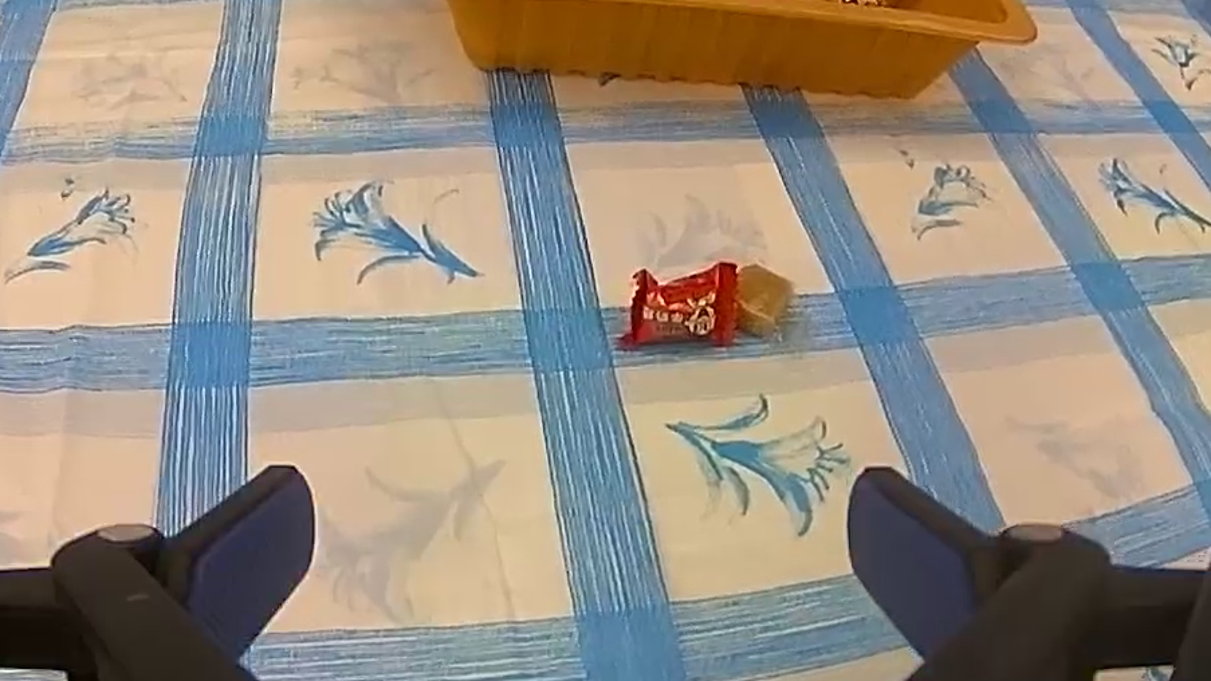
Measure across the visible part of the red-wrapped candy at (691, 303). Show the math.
Real size ~ 3.5 cm
Edge pixels: (632, 303), (736, 303)
Size in pixels = 736 - 632 = 104 px
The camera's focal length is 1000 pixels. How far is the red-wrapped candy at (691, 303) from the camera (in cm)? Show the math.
Distance = focal length * real size / size in pixels = 1000 * 3.5 / 104 = 33.7 cm
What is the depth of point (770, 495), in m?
0.31
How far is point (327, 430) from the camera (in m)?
0.30
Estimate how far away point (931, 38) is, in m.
0.42
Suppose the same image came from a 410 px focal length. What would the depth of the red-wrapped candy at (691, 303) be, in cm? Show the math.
Distance = focal length * real size / size in pixels = 410 * 3.5 / 104 = 13.8 cm
